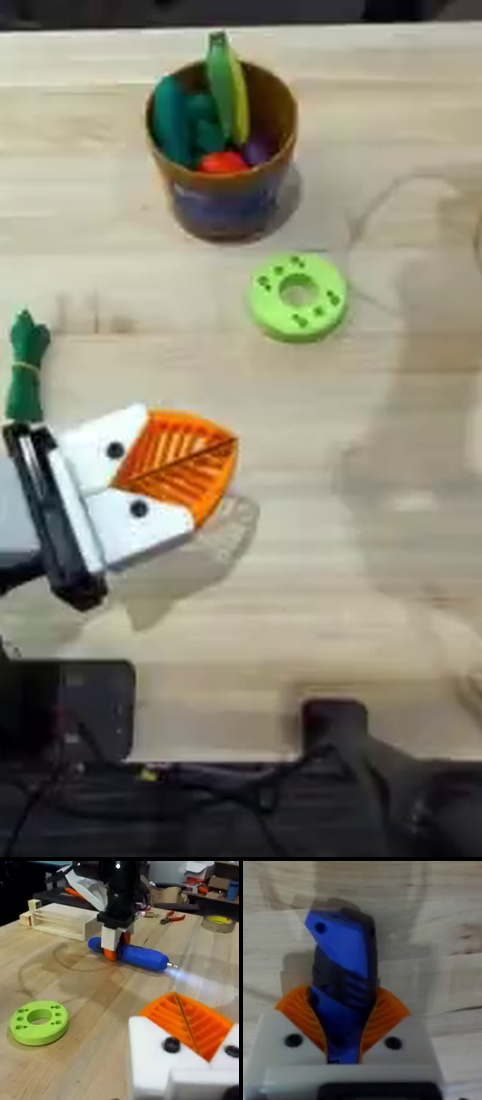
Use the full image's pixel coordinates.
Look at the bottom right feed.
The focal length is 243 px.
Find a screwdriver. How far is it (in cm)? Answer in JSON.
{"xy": [341, 947], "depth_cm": 17.0}
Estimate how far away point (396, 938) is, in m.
0.184
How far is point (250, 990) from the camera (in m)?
0.193
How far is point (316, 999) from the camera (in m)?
0.184
